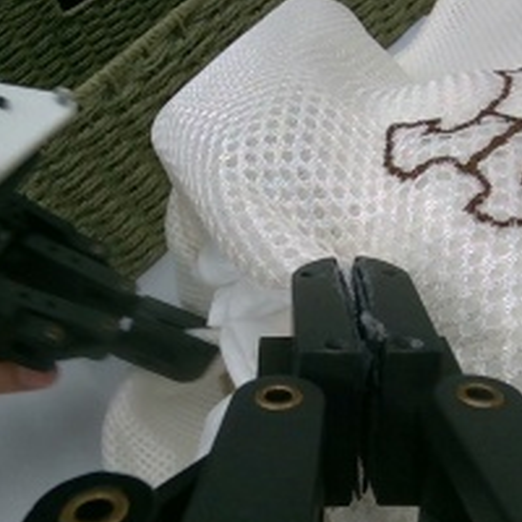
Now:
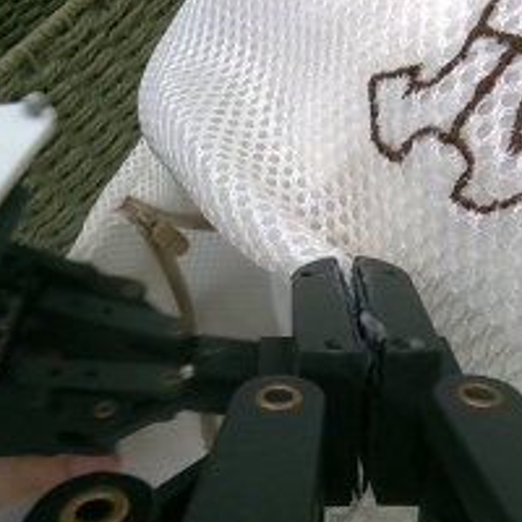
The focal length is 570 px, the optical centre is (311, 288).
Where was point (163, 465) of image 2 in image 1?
hidden
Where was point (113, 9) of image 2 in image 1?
[188, 38]
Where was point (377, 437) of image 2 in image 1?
on the gripper
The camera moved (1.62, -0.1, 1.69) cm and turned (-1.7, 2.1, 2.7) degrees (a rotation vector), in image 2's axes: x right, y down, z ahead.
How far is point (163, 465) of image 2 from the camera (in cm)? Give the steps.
Same point in image 1: hidden, so can't triangulate
Depth ≈ 25.4 cm
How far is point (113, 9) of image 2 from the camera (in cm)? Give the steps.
Same point in image 1: (188, 38)
Lens distortion: small
With the camera's turn undone = (188, 38) rotated by (1.7, -2.1, -2.7) degrees = (152, 22)
Shift in x = 152 - 113 = 39 px
Pixels from centre = 152 - 311 = -159 px
Depth = (focal length · move right - pixels from centre · move ahead) / shift = (570 · 1.62 - (-159) · 1.69) / 39 = (923.4 - (-268.71)) / 39 = 1192.11 / 39 = 30.6 cm
